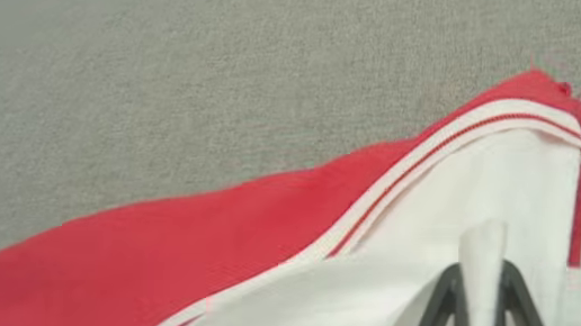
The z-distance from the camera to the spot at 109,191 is 26.5 cm.
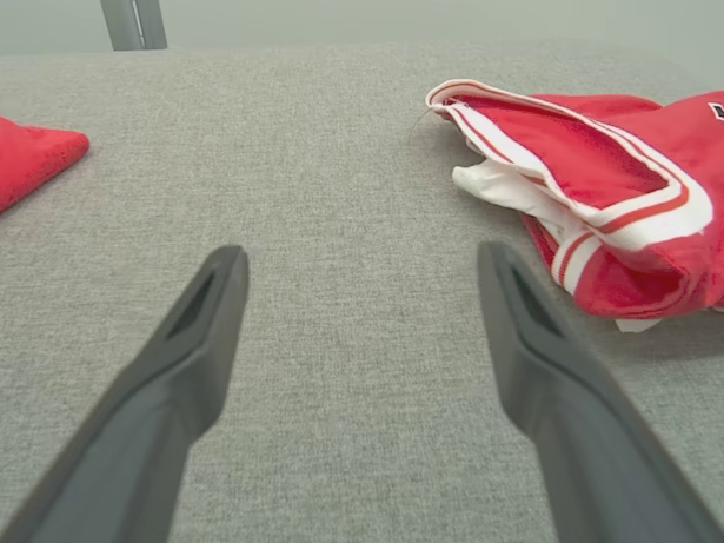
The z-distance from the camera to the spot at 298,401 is 20.3 cm.
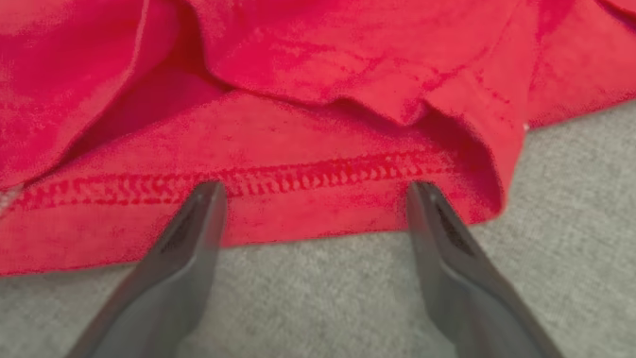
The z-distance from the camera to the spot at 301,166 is 9.9 cm.
